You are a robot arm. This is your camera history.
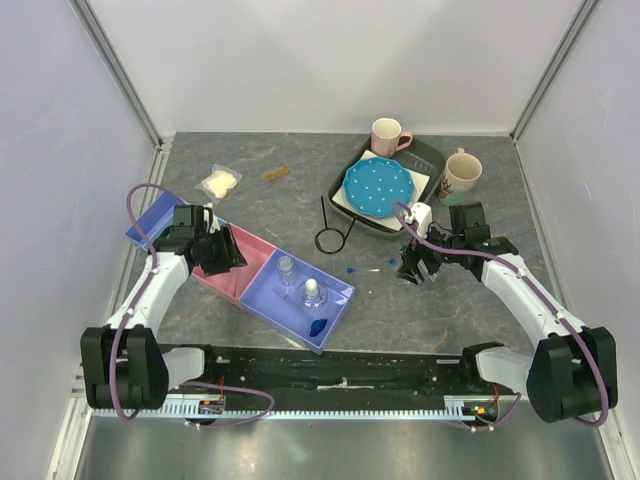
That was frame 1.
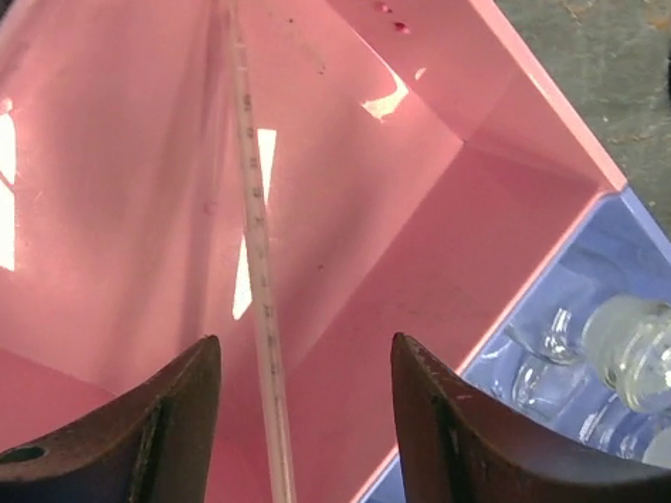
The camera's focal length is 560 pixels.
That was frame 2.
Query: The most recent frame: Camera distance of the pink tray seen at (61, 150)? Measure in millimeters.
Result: 169 millimeters
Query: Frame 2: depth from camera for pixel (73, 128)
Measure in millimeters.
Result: 169 millimeters
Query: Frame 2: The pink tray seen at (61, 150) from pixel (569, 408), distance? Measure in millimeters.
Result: 237 millimeters
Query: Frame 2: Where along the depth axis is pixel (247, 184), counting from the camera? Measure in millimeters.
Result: 193 millimeters
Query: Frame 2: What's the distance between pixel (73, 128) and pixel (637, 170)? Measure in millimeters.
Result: 254 millimeters
